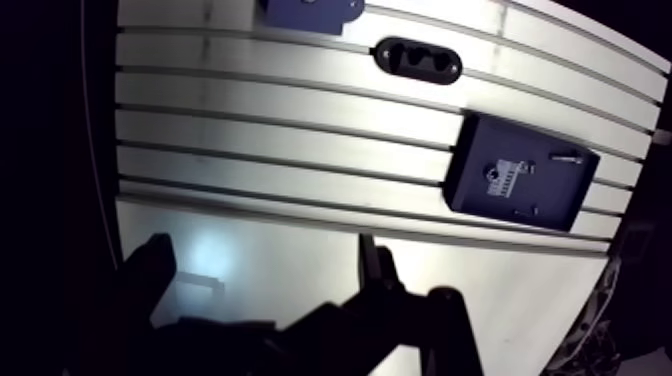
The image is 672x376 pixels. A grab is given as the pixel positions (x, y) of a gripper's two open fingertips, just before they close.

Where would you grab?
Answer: [[415, 88], [423, 39]]

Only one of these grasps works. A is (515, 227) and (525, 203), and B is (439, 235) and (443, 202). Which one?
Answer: A

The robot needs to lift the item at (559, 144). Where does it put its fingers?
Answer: [[506, 225], [515, 199]]

